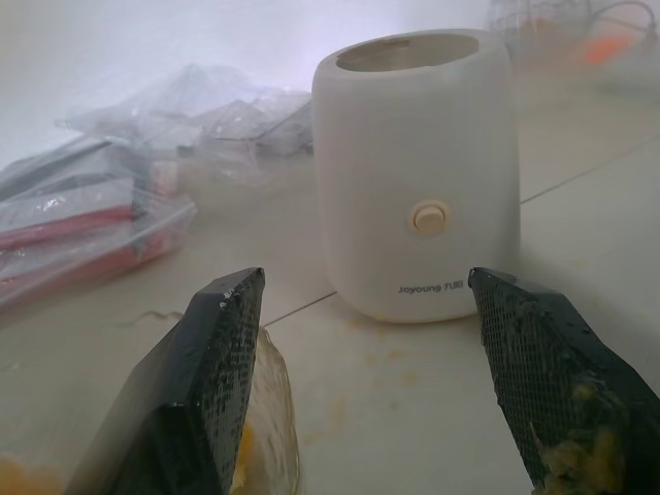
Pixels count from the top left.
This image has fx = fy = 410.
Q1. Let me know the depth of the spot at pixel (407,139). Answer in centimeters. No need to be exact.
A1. About 20 cm

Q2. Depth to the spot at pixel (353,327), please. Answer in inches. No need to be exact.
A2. About 10 in

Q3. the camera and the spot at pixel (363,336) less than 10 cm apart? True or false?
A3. False

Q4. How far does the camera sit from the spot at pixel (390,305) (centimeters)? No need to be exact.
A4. About 25 cm

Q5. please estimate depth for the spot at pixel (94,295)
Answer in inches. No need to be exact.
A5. About 13 in

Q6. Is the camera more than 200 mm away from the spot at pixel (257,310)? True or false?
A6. False

